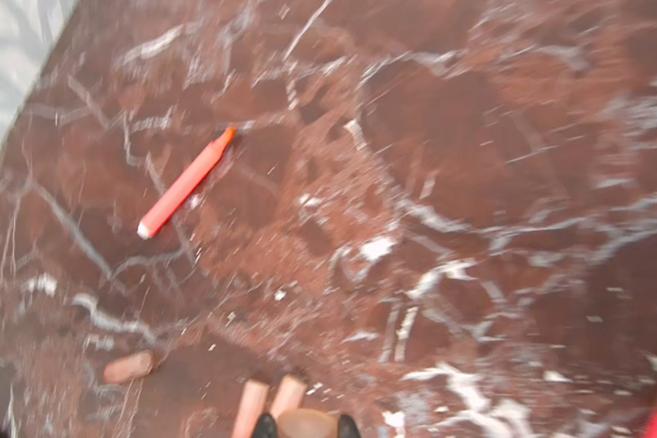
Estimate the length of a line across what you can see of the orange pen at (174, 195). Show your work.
True span ≈ 12.5 cm
Edge pixels: (140, 236), (234, 127)
Apparent span = √((234 - 140)² + (236 - 127)²) = 144 px
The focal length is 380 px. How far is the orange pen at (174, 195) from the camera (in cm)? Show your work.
Distance from the camera = focal length × true span / apparent span = 380 × 12.5 / 144 = 33.0 cm
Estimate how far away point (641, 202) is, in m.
0.214
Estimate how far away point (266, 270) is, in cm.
29.4
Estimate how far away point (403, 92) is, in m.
0.301
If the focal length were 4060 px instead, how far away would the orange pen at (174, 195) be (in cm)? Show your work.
Distance from the camera = focal length × true span / apparent span = 4060 × 12.5 / 144 = 352.4 cm
